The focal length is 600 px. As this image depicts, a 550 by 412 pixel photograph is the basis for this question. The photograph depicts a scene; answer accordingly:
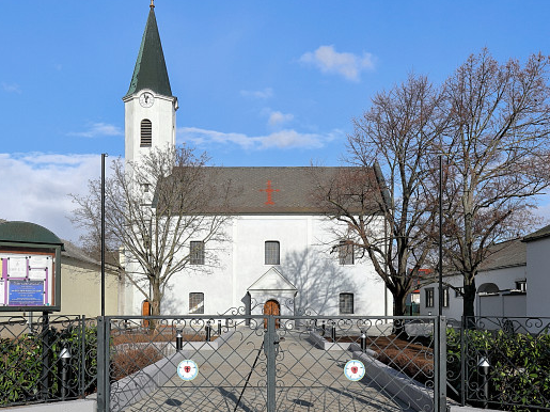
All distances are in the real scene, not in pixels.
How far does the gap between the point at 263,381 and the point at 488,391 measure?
619 centimetres

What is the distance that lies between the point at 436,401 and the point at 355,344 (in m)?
13.2

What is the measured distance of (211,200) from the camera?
40.0 m

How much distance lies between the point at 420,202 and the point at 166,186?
14.3 m

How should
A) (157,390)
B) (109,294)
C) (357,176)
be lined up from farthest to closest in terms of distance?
(109,294) > (357,176) > (157,390)

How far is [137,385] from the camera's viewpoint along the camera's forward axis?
409 inches

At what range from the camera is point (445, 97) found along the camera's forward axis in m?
23.8

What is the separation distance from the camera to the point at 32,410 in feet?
25.2

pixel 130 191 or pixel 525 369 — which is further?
pixel 130 191

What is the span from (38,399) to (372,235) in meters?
19.4

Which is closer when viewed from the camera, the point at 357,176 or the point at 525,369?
the point at 525,369

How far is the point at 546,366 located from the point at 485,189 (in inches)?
645

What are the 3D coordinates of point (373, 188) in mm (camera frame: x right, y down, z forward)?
(4265, -764, 26047)

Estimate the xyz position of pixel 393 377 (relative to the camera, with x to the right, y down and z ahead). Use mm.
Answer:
(2028, 2935, 10243)

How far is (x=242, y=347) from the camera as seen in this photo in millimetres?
23807

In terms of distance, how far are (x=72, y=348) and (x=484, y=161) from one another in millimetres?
17901

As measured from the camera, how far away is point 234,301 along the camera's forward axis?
140ft

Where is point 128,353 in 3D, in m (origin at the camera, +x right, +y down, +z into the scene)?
(-3.13, 3.16, 12.67)

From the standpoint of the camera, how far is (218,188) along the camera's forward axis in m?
44.6

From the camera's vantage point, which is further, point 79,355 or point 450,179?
point 450,179

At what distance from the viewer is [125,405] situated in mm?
9416

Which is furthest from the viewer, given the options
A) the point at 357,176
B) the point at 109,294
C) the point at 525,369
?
the point at 109,294

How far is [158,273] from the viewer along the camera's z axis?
100 ft
